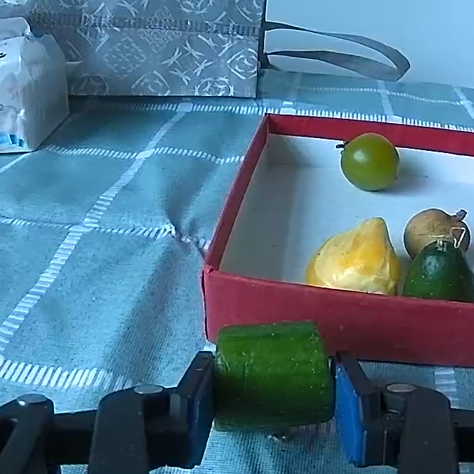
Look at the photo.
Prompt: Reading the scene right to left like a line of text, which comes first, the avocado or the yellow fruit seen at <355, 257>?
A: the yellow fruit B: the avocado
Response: B

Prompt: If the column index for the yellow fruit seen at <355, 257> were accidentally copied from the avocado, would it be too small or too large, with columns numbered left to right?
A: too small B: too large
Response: B

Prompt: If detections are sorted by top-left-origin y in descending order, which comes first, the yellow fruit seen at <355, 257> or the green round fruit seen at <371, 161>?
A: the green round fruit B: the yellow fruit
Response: B

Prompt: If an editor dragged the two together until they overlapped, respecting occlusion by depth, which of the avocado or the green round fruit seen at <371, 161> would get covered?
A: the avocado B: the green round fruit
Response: B

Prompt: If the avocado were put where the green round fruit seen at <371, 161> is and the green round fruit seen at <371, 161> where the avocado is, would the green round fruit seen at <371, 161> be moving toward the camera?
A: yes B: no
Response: A

